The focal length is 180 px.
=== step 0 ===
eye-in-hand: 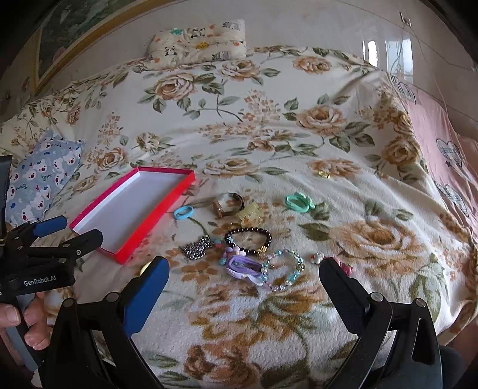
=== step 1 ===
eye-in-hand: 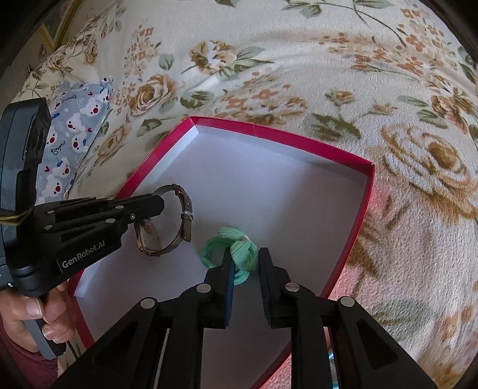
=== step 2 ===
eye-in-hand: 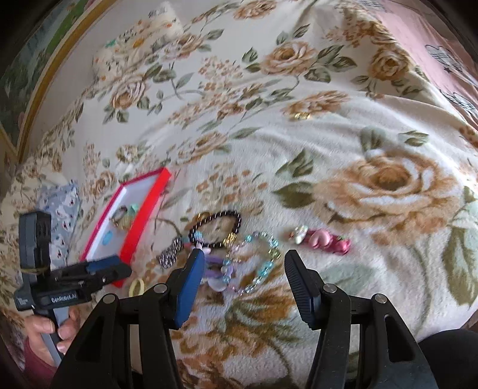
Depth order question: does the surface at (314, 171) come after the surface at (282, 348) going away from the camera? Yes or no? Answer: Yes.
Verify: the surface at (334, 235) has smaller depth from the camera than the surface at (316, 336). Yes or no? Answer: No.
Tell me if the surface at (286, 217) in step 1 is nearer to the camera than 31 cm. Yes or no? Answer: Yes.
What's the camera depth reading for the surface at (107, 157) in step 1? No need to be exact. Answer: Estimated at 34 cm.
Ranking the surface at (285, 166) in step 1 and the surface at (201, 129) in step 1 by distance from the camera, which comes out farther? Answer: Probably the surface at (201, 129) in step 1.
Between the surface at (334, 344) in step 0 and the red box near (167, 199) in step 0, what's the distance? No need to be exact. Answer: Estimated: 38 cm.
